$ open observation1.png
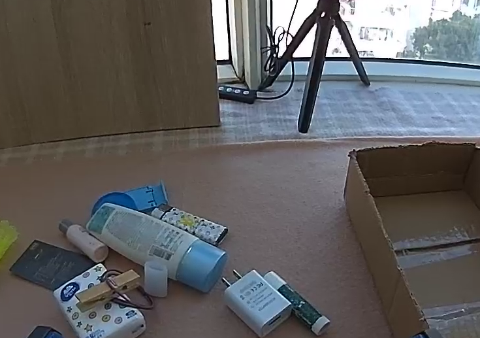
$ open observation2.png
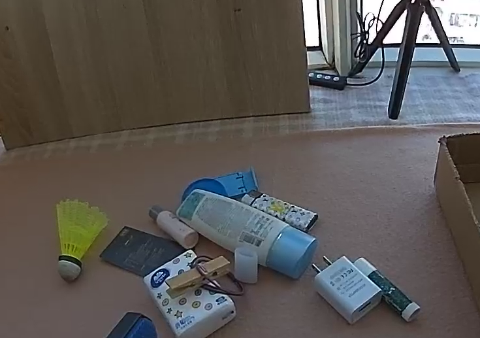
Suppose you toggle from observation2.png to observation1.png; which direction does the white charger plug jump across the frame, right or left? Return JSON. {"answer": "left"}
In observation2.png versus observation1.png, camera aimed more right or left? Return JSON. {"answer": "left"}
